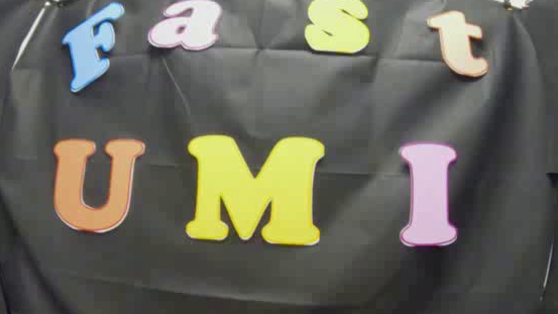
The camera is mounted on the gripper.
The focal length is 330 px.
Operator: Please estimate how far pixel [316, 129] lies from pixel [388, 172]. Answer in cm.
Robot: Just about 23.0cm.
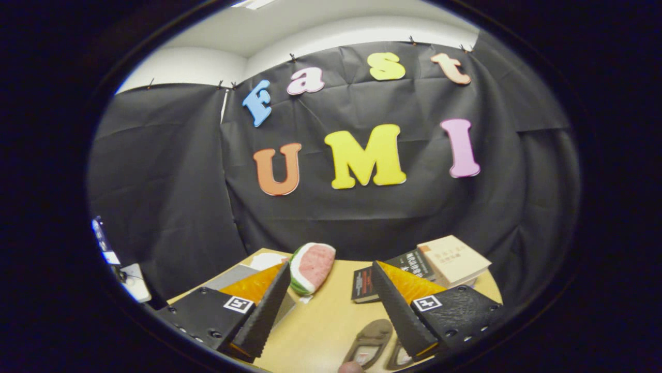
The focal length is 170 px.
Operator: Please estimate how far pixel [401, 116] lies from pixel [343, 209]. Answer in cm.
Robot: Just about 59.0cm.
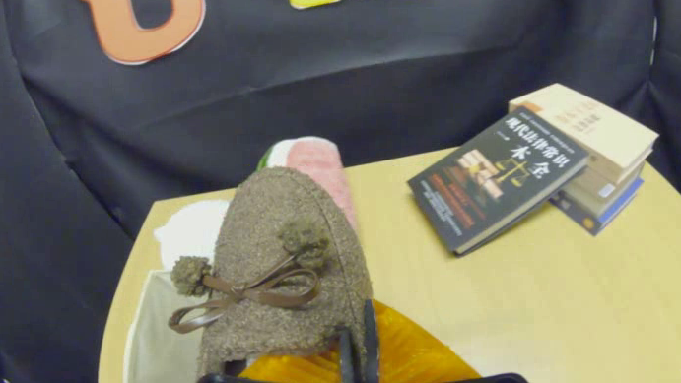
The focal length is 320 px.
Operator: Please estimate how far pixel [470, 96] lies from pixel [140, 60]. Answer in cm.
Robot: Just about 80.5cm.
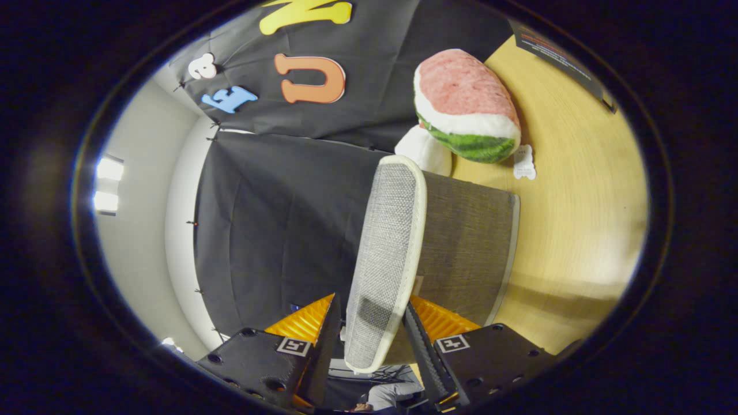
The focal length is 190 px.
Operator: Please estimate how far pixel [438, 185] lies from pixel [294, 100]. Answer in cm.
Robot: Just about 85.8cm.
